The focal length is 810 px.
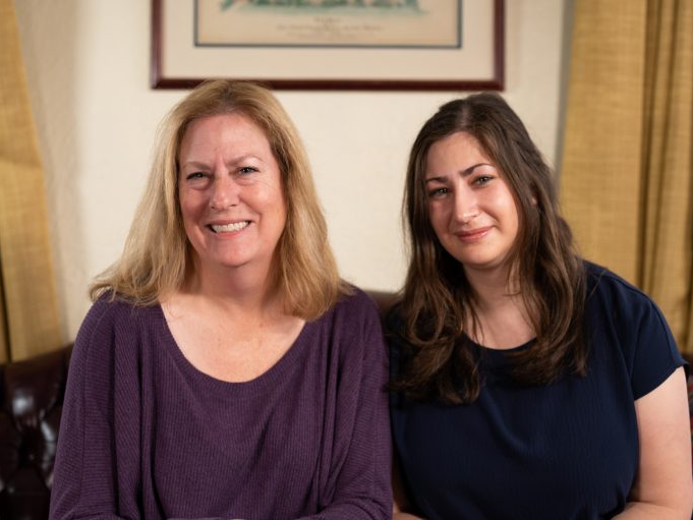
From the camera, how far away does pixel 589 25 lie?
2.29 meters

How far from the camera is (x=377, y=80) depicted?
2.37 meters

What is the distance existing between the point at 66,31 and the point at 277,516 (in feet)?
5.15

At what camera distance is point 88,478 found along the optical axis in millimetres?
1517

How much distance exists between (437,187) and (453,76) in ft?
2.75

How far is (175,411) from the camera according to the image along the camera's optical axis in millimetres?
1582

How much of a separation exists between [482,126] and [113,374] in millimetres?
884

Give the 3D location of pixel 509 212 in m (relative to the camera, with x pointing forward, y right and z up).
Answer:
(1.60, 0.32, 0.09)

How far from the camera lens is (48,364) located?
7.13ft

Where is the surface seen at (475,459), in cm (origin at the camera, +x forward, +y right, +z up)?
(159, 25, -39)

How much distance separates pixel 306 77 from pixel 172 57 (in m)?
0.39

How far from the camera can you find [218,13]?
234 cm

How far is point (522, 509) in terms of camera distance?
1.56 m

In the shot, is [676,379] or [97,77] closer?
[676,379]

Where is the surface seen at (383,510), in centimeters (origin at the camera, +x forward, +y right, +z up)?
(157, 7, -49)

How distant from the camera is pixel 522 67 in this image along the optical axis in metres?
2.42

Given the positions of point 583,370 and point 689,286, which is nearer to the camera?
point 583,370

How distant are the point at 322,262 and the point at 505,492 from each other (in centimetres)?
60

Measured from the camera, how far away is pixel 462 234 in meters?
1.60

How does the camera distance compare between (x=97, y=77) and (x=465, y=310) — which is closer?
(x=465, y=310)

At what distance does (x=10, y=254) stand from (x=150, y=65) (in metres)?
0.67
